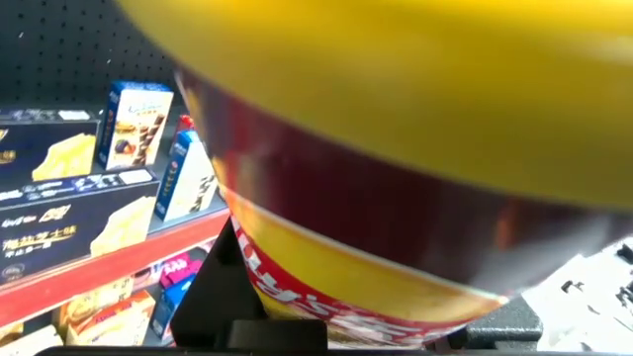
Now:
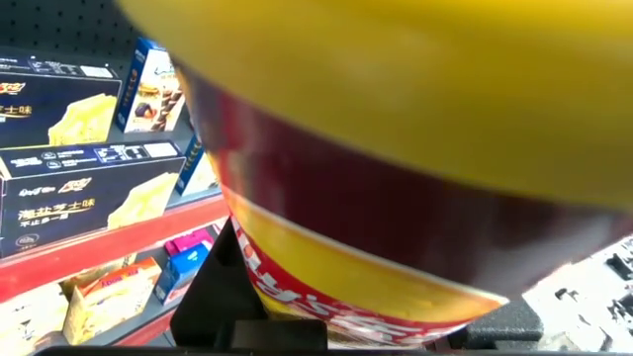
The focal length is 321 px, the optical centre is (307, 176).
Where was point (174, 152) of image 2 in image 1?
[149, 178]
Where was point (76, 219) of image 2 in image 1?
[59, 247]
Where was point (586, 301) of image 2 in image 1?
[593, 291]
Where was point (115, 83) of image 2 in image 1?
[92, 124]
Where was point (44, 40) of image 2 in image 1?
[25, 94]
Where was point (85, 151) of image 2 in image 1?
[64, 183]
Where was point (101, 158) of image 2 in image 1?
[78, 187]
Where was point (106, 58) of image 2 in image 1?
[84, 105]
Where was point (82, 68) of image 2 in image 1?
[60, 113]
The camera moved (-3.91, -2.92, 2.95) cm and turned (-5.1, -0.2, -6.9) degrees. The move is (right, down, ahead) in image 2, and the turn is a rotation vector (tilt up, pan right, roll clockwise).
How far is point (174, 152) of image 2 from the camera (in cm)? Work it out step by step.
Match in image 1: (149, 178)
Lens distortion: small
Without the rotation = (149, 178) rotated by (5.1, 0.2, 6.9) degrees = (152, 130)
Parallax in x = 152 − 174 = -22 px
Pixels from centre = 152 − 307 = -155 px
Depth = (focal length × move right − pixels from centre × move ahead) ÷ parallax = (321 × (-3.91) − (-155) × 2.95) ÷ (-22) = (-1255.11 − (-457.25)) ÷ (-22) = -797.86 ÷ (-22) = 36.3 cm
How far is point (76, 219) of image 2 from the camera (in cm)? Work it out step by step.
Match in image 1: (59, 247)
Lens distortion: small
Without the rotation = (59, 247) rotated by (5.1, 0.2, 6.9) degrees = (59, 188)
Parallax in y = 188 − 219 = -31 px
Pixels from centre = 188 − 176 = 12 px
Depth = (focal length × move down − pixels from centre × move ahead) ÷ parallax = (321 × (-2.92) − 12 × 2.95) ÷ (-31) = (-937.32 − 35.4) ÷ (-31) = -972.72 ÷ (-31) = 31.4 cm
